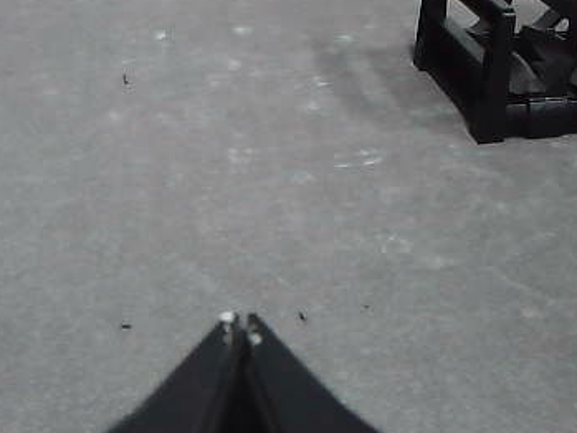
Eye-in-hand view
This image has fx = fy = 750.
<question>Estimate depth: pixel (467, 308). In cm, please. Round it.</question>
<answer>33</answer>
<question>Let me know the depth of pixel (238, 432). In cm, please. Round it.</question>
<answer>12</answer>
<question>Could you estimate how far pixel (9, 413) is from the camera (cm)? Round it.</question>
<answer>27</answer>
<question>I'm checking: pixel (429, 101) further than 33 centimetres from the camera? (yes/no)</question>
<answer>Yes</answer>
<question>Camera distance of pixel (194, 367) (cm)? Round it.</question>
<answer>11</answer>
